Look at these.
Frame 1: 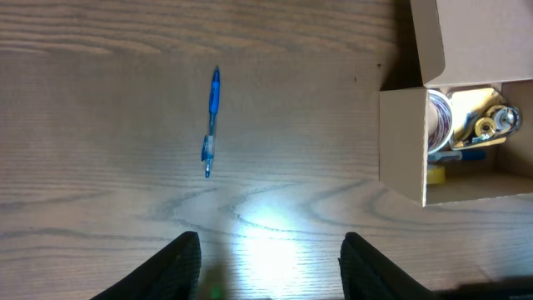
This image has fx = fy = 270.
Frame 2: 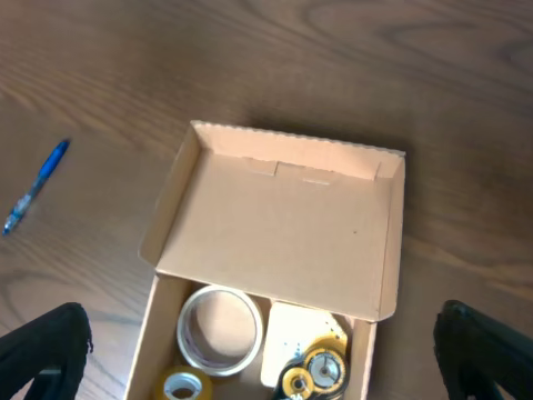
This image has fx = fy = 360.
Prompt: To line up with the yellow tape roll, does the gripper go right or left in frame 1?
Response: Right

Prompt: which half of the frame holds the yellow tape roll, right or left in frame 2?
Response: Left

